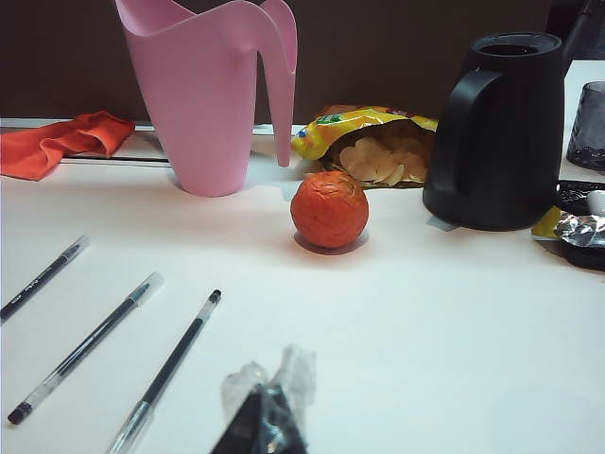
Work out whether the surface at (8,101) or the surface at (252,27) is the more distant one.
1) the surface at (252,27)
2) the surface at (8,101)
2) the surface at (8,101)
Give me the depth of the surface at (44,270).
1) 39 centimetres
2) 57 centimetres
1) 39 centimetres
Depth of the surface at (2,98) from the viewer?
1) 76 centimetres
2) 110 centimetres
1) 76 centimetres
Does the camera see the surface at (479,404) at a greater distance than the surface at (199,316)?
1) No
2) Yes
1) No
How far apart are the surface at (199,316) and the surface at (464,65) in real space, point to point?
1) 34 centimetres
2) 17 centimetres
1) 34 centimetres
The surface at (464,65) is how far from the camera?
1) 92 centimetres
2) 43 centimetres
2) 43 centimetres
